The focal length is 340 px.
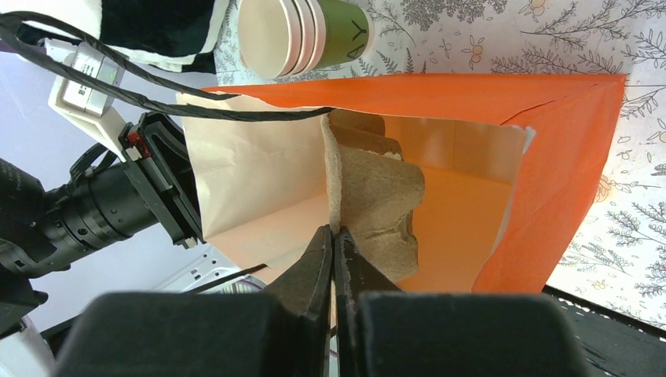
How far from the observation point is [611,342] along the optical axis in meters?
0.330

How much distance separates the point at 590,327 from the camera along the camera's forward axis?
0.340 metres

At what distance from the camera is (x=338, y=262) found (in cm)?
10.4

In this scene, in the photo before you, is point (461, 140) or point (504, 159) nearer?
point (504, 159)

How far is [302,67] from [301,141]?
4.52 inches

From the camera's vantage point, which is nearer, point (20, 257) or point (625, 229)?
point (20, 257)

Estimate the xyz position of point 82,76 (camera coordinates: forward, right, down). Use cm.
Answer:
(20.8, -15.7, -7.2)

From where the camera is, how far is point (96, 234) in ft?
0.827

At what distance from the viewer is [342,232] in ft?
0.446

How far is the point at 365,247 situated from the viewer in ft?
0.508

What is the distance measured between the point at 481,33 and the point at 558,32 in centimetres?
6.7

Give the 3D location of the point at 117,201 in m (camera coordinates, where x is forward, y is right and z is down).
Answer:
(0.250, -0.162, 0.007)

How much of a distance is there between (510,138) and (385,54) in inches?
6.89

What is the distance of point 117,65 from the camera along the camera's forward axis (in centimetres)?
22.3

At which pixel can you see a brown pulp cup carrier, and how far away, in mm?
(378, 196), 151 mm

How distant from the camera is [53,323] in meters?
0.634

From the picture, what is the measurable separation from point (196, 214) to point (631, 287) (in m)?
0.387

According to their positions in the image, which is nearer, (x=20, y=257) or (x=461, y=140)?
(x=20, y=257)
